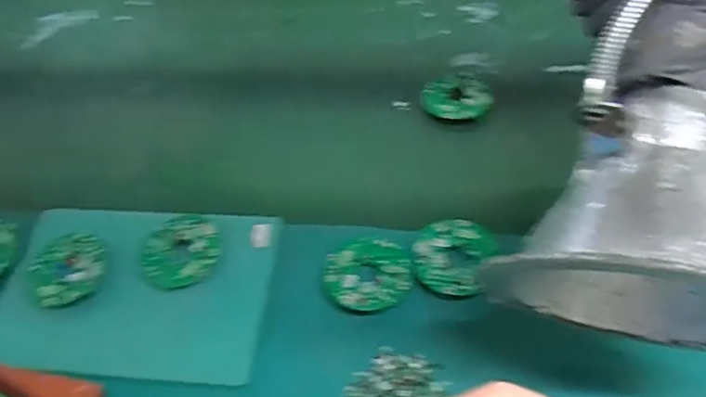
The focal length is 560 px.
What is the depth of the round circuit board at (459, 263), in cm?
43.9
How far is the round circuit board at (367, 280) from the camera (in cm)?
44.0
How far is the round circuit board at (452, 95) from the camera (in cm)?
55.1
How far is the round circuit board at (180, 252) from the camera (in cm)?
45.9
